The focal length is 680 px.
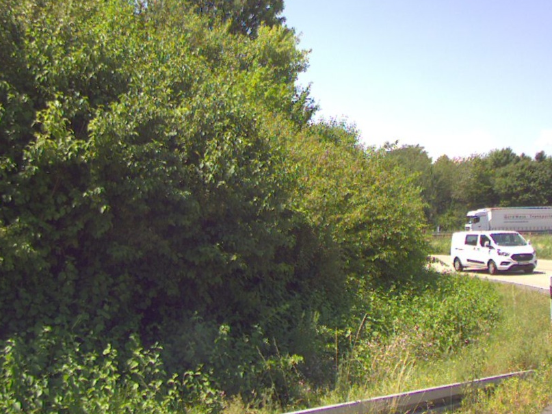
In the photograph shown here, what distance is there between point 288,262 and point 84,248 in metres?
4.11

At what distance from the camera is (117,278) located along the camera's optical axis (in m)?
7.91

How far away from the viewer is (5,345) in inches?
237

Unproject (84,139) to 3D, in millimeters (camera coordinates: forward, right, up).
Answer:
(7142, -2061, 705)

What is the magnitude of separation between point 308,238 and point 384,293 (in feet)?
9.13

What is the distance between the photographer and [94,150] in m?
7.37

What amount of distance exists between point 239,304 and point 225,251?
94cm

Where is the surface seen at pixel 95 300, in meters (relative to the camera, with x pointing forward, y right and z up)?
(7.66, -2.10, -1.05)

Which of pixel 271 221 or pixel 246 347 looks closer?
pixel 246 347

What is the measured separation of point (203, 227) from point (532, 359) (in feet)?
15.5

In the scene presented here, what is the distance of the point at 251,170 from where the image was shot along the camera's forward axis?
913 centimetres

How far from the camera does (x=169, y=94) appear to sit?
380 inches

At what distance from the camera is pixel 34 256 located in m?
7.16

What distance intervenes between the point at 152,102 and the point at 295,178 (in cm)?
438

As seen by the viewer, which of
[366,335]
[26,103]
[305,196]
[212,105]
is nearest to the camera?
[26,103]

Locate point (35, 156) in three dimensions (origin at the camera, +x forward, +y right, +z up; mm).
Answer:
(7222, -2638, 540)

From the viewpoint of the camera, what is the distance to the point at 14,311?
273 inches

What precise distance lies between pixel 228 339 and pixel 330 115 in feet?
57.3

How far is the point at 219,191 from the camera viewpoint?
28.4 feet

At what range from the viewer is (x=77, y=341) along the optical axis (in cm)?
654

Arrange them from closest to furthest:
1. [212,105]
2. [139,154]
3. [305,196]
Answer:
[139,154] < [212,105] < [305,196]

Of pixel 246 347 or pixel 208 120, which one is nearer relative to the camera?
pixel 246 347

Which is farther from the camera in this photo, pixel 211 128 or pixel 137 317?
pixel 211 128
